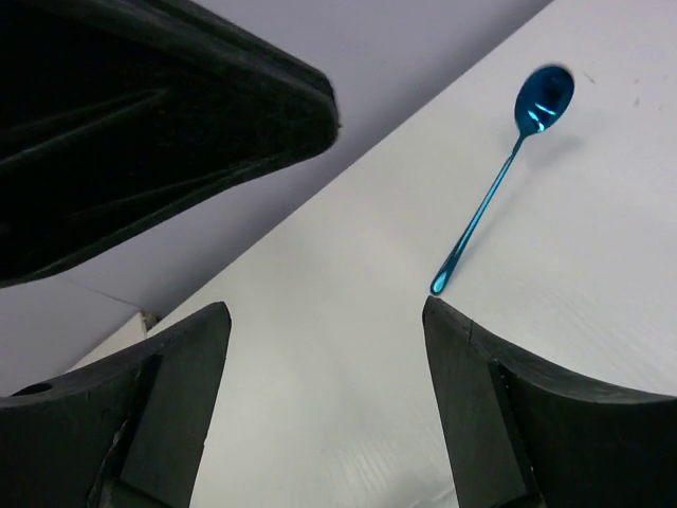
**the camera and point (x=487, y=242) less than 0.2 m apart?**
No

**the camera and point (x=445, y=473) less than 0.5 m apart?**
Yes

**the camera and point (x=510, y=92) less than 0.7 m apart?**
Yes

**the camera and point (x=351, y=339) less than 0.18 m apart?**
No

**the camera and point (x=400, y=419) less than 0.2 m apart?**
No

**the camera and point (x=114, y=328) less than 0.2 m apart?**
No

